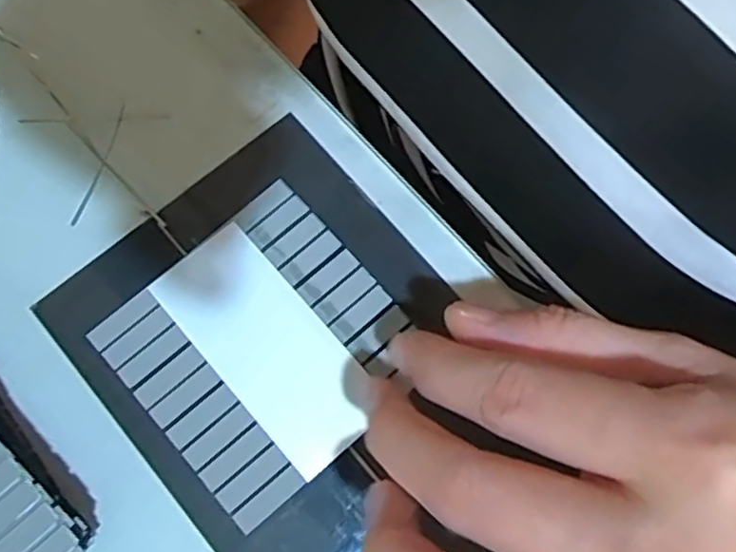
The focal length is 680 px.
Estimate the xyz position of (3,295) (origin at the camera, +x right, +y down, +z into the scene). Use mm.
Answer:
(-117, 6, 219)

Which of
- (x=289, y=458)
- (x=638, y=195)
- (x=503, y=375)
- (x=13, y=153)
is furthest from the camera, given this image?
(x=13, y=153)

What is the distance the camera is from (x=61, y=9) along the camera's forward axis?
0.243 metres

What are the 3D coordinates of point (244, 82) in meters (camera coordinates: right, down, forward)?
(-0.043, -0.068, 0.240)

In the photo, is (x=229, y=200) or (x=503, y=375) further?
(x=229, y=200)

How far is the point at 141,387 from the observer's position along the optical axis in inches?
8.29

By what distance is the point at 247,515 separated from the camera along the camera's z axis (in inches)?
7.98

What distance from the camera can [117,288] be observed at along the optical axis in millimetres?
220

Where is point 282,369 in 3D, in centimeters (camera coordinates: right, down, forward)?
(-2.6, 2.9, 21.2)

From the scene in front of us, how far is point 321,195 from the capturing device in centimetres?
22.9

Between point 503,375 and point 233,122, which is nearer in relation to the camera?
point 503,375

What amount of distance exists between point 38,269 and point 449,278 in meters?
0.133

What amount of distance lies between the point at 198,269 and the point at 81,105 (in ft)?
0.236

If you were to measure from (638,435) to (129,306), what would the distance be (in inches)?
6.06

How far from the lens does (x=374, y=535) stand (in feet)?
0.513

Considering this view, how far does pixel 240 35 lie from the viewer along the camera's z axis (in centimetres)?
24.5

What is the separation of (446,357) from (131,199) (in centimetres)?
12.3

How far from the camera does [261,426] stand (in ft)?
0.684

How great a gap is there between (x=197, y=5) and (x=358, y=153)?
8.1cm

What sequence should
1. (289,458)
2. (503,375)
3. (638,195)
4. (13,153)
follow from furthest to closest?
(13,153), (289,458), (638,195), (503,375)

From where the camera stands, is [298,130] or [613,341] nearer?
[613,341]

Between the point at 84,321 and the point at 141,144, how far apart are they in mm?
62

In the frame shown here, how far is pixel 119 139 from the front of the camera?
23.0cm
